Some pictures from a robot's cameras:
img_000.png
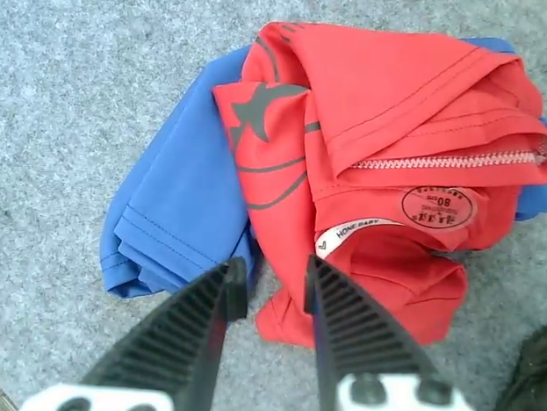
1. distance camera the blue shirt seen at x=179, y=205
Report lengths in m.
0.195
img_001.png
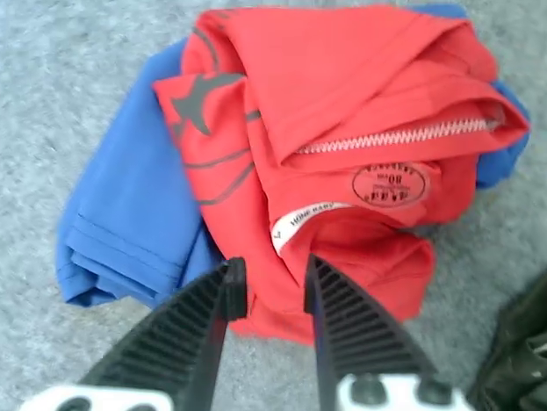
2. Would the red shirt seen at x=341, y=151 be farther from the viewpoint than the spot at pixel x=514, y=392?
Nope.
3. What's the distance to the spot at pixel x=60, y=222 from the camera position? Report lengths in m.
0.190
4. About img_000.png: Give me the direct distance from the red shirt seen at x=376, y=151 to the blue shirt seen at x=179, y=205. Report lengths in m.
0.097
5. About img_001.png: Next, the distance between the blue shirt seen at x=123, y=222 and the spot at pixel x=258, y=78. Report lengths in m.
0.091
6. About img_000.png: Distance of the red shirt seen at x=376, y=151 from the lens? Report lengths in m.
0.179
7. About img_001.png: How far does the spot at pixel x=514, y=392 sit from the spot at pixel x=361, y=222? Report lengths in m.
0.138
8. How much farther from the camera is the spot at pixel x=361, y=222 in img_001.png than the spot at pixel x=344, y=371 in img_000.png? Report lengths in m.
0.117
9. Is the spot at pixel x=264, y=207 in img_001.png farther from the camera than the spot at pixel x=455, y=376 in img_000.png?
Nope.
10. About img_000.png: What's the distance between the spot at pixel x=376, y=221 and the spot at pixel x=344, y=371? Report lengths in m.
0.114
